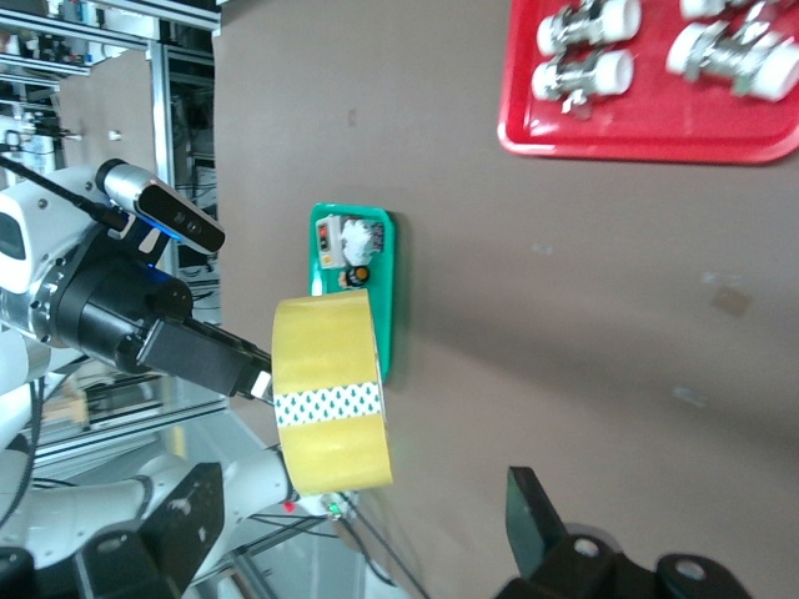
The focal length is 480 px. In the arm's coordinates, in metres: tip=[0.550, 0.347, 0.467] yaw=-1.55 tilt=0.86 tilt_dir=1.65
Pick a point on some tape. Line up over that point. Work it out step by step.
Tape: pixel (326, 371)
Where the gripper would land: (753, 306)
Offset right in the image ≈ -0.077 m
Offset up in the image ≈ 0.013 m (measured in the arm's xy plane; from this camera angle, the point appears below the landing spot)
Image right, in the arm's axes = (cos(yaw), sin(yaw)) = (cos(-1.55), sin(-1.55)) = (0.021, -1.000)
Image up, in the arm's axes = (-sin(yaw), cos(yaw)) = (1.000, 0.021)
Move = offset right × image right + offset up × image up = -0.077 × (0.021, -1.000) + 0.013 × (1.000, 0.021) = (0.011, 0.077) m
New position = tip + move = (0.550, 0.347) + (0.011, 0.077) = (0.561, 0.424) m
Length of the move = √(0.011² + 0.077²) = 0.078 m
Already lined up (within 0.02 m)? 0.078 ≥ 0.02, so no
